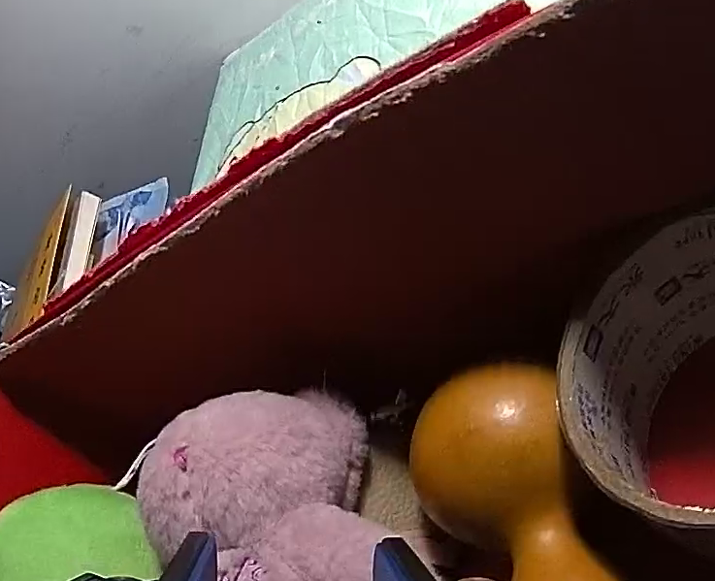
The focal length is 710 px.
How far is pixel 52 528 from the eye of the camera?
20.2cm

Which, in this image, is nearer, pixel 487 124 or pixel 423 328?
pixel 487 124

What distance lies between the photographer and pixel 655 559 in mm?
183

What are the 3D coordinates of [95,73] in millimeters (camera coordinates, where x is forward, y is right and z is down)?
(611, -233, -204)

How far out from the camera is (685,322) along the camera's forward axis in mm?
201

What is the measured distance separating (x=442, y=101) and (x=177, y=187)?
60.6 centimetres

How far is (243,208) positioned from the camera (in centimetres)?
18.3

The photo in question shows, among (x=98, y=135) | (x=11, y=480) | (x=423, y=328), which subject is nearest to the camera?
(x=423, y=328)

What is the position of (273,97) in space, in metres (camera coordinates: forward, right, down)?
(0.503, -0.058, -0.139)

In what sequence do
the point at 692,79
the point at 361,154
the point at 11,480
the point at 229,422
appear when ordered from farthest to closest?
the point at 11,480 → the point at 229,422 → the point at 361,154 → the point at 692,79

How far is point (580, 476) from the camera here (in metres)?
0.180

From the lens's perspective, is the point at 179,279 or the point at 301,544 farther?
the point at 179,279

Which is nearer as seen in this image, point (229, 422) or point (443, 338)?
point (229, 422)

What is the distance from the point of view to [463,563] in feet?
0.723

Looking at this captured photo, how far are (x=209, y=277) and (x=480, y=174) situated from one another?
8.5 cm

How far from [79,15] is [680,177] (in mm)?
546

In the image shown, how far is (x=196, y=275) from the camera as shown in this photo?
20.5 centimetres

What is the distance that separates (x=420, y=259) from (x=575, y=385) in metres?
0.053

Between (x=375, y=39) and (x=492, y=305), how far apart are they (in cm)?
29.1

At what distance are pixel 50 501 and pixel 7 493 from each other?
5.9 centimetres

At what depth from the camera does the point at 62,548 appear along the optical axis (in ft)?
0.649

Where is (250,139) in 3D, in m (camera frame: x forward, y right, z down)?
(0.495, -0.073, -0.106)

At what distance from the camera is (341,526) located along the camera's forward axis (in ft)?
0.580
